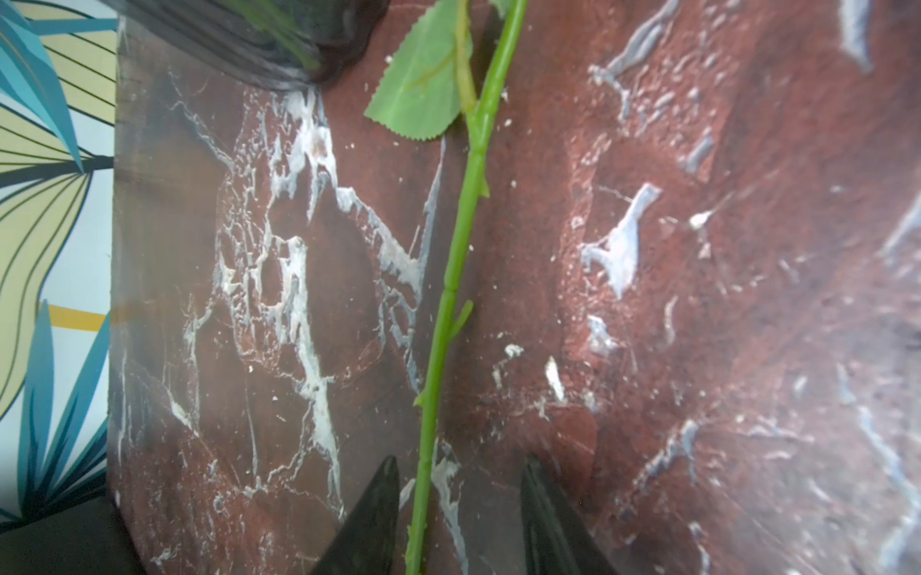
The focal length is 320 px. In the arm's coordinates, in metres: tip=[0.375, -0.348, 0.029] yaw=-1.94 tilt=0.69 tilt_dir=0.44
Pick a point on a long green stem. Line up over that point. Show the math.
Long green stem: at (481, 116)
Spot straight below the gripper: (480, 449)
Error right in the picture ≈ 0.010 m
Error up in the picture ≈ 0.093 m
Picture right, in the arm's axes = (cos(yaw), sin(yaw)) = (cos(-1.94), sin(-1.94)) = (-0.361, -0.933)
Picture up, in the arm's axes = (-sin(yaw), cos(yaw)) = (0.933, -0.361)
Move = error right × picture right + error up × picture up = 0.010 × (-0.361, -0.933) + 0.093 × (0.933, -0.361) = (0.083, -0.043) m
Goal = tip + move = (0.375, -0.348) + (0.083, -0.043) = (0.458, -0.391) m
Length of the move = √(0.083² + (-0.043)²) = 0.093 m
Lined up before the move (within 0.02 m)? 0.093 ≥ 0.02, so no
